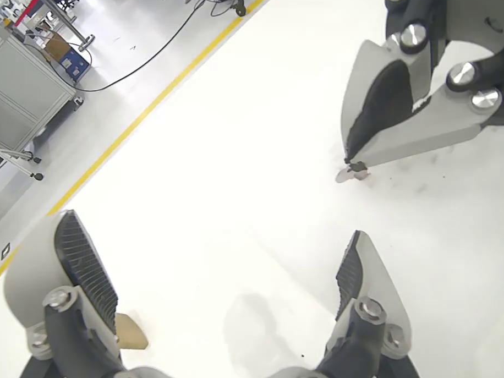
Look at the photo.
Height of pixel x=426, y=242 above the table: 0.00 meters
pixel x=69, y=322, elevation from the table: 0.16 meters
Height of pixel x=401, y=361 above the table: 0.10 meters
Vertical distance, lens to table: 0.20 meters
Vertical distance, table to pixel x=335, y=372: 0.12 meters
